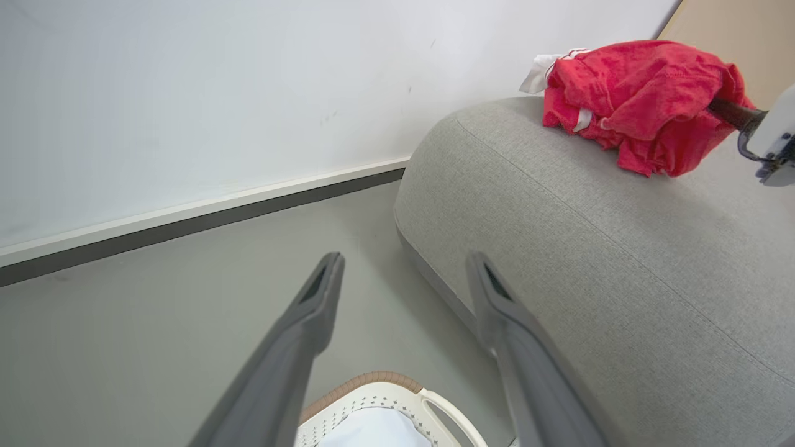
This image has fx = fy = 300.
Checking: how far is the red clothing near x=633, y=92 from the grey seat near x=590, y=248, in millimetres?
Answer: Looks like 189 millimetres.
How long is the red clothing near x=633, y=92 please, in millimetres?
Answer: around 214 millimetres
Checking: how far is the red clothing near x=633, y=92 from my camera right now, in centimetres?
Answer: Its depth is about 33.9 centimetres.
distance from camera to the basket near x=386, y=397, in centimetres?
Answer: Depth: 36.1 centimetres.
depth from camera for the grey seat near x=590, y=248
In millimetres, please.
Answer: Estimated at 335 millimetres.
